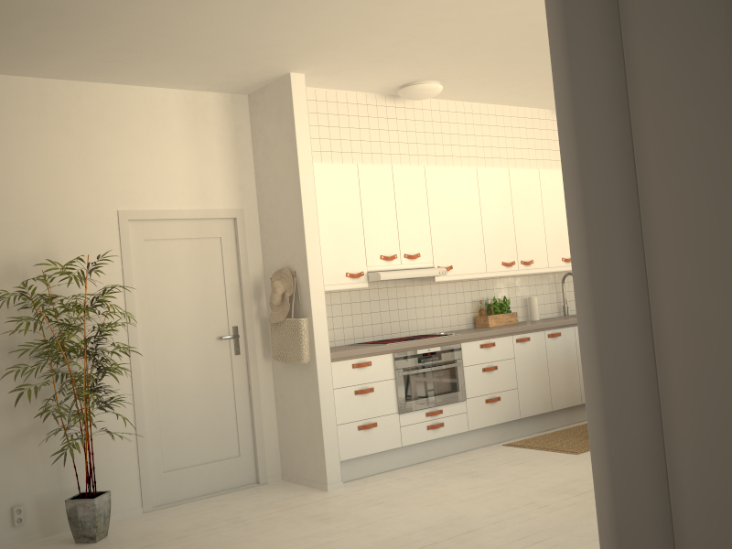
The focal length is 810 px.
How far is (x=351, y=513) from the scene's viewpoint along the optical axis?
492 cm

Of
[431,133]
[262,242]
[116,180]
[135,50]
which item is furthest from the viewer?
[431,133]

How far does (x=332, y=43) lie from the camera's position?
5.07m

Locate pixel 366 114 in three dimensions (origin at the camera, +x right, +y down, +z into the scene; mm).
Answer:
(3, -1252, 6362)

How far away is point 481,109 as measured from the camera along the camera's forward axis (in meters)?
7.14

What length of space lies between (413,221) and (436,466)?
6.31 ft

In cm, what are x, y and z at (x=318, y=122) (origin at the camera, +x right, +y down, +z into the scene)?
(-35, -114, 608)

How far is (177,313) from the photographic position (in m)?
5.67

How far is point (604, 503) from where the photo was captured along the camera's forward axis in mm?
611

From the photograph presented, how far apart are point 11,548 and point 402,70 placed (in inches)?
159

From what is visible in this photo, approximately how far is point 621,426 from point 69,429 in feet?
15.4

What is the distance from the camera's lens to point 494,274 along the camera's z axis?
707cm

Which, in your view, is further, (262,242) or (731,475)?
(262,242)

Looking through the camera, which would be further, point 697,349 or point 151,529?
point 151,529

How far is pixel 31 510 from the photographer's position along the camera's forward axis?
4.96 m

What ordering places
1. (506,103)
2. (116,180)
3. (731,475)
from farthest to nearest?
(506,103) > (116,180) > (731,475)

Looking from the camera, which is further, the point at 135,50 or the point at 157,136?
the point at 157,136

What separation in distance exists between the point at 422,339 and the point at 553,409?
62.5 inches

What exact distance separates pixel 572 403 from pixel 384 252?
229cm

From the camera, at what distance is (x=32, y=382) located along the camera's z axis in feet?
16.5

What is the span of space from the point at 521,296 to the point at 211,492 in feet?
11.6

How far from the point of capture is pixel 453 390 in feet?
20.9

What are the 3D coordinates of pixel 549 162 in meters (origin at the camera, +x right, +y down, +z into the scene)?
(1.72, -1.05, 7.63)
